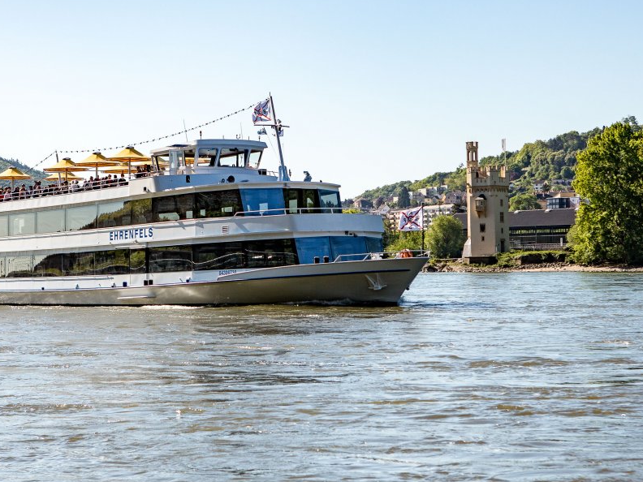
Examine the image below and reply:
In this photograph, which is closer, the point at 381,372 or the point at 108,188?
the point at 381,372

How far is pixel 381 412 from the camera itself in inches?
596

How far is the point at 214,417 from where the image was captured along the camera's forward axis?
587 inches

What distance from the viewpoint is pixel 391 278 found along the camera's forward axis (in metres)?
36.7

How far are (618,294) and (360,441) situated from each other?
41.6 metres

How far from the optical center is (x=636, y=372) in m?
19.5

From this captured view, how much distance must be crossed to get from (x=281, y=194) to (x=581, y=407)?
22.5m

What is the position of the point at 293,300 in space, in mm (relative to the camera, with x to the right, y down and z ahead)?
(-964, 2045, 37202)

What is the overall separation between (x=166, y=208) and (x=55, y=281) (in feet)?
25.3

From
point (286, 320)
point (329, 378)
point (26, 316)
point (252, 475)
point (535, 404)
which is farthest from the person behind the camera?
point (26, 316)

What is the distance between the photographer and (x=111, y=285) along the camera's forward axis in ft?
135

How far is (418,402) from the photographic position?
16.0m

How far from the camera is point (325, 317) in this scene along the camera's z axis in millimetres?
32418

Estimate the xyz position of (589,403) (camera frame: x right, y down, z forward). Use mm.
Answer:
(3787, 2307, 15695)

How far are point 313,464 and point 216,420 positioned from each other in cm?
310

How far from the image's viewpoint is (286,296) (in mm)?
37060

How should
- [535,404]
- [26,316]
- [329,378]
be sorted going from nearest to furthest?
[535,404] < [329,378] < [26,316]

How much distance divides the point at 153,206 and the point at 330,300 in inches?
303

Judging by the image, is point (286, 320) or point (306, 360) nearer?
point (306, 360)

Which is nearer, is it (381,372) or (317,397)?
(317,397)

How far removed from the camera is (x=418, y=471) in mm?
11477

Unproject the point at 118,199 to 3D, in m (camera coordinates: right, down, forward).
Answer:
(-7.70, -1.58, 40.65)

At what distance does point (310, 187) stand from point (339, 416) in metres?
22.9
